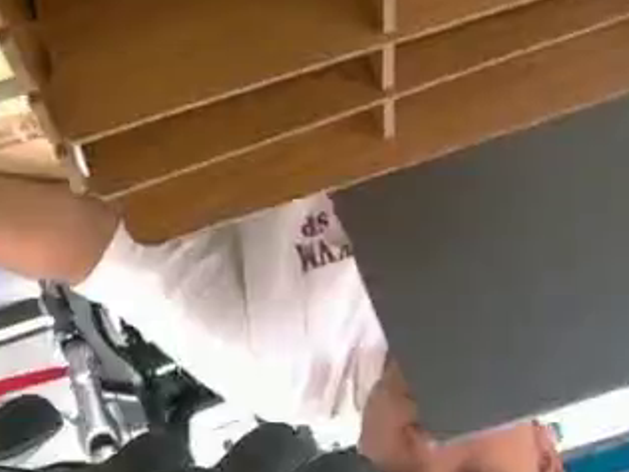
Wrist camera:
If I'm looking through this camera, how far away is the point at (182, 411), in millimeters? 2253 mm
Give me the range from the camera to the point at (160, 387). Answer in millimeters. 2256 mm
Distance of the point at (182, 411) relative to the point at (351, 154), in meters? 2.028 m
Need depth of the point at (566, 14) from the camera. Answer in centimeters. 29.7 cm
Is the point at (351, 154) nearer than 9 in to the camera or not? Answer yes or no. No
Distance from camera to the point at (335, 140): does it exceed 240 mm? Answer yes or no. Yes
